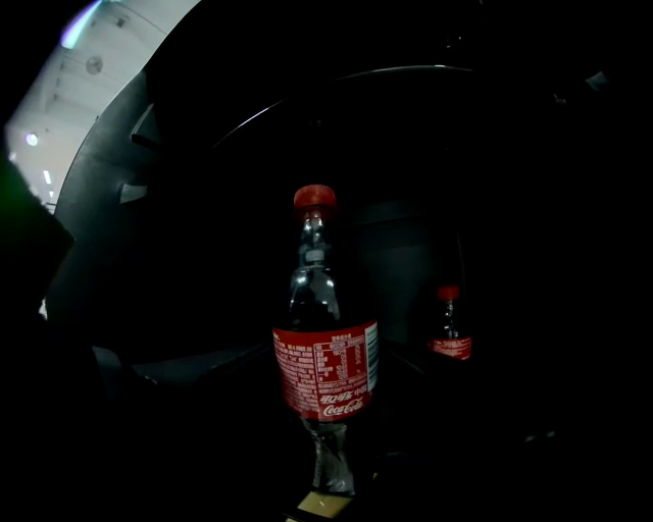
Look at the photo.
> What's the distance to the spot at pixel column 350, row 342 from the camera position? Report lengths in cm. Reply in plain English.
6.4 cm or so.
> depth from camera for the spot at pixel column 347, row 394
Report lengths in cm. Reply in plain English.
Estimated at 6.2 cm.
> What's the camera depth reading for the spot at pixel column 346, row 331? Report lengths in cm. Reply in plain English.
About 6.5 cm.
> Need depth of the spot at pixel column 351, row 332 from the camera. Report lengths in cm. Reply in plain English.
Roughly 6.6 cm.
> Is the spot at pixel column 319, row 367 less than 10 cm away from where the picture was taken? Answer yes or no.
Yes.
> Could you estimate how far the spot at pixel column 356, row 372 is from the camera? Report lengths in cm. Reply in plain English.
6.4 cm from the camera.
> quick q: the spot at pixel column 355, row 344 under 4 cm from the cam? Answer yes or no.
No.
